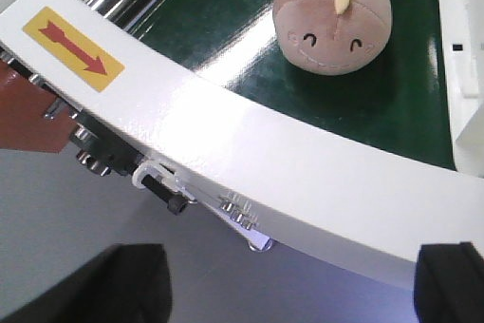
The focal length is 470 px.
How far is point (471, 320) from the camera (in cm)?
8.4
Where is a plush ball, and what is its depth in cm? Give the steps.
Location: (332, 11)
Opposite edges: (273, 12), (391, 12)
Size in pixels = 391 - 273 = 118 px
Real size ≈ 7.8 cm
Distance = focal length · real size / size in pixels = 470 · 7.8 / 118 = 31.1 cm
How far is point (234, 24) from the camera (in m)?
0.385
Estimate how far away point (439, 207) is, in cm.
27.3
